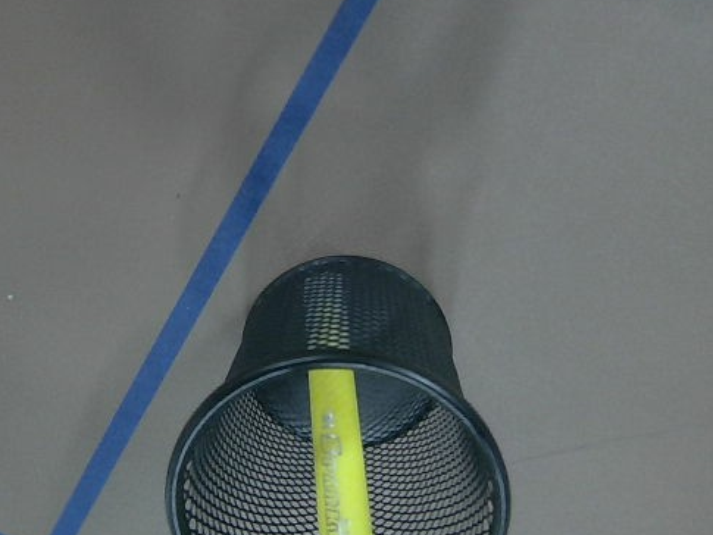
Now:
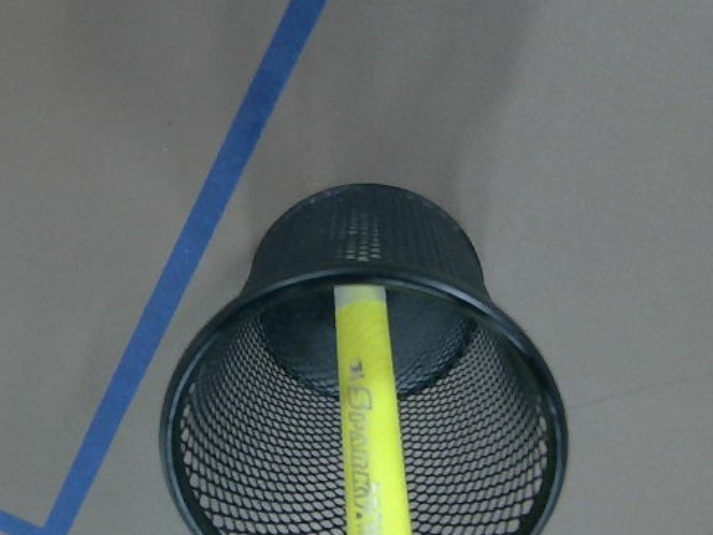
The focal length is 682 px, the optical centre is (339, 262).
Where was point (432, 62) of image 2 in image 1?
[412, 154]
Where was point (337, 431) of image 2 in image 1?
[316, 475]
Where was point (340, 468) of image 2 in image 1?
[314, 504]
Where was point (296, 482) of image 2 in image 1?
[278, 522]
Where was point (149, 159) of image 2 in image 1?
[158, 226]
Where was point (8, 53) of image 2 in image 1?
[37, 129]
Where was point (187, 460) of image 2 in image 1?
[187, 507]
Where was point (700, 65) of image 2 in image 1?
[643, 167]
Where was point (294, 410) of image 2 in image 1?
[279, 455]
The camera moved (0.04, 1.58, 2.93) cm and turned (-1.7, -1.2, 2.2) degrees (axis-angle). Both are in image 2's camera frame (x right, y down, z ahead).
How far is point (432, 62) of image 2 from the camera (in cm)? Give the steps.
In image 1: (412, 154)
Lens distortion: small
Corrected for the turn = (412, 154) rotated by (1.7, 1.2, -2.2) degrees = (422, 130)
Parallax in y = 130 - 62 = 68 px
Pixels from centre = 130 - 262 = -132 px
Depth = (focal length × move down - pixels from centre × move ahead) / parallax = (682 × 1.58 - (-132) × 2.93) / 68 = (1077.56 - (-386.76)) / 68 = 1464.32 / 68 = 21.5 cm
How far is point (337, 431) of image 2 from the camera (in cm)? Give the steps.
In image 1: (316, 475)
Lens distortion: small
Corrected for the turn = (316, 475) rotated by (1.7, 1.2, -2.2) degrees = (338, 453)
Parallax in y = 453 - 431 = 22 px
Pixels from centre = 453 - 262 = 191 px
Depth = (focal length × move down - pixels from centre × move ahead) / parallax = (682 × 1.58 - 191 × 2.93) / 22 = (1077.56 - 559.63) / 22 = 517.93 / 22 = 23.5 cm
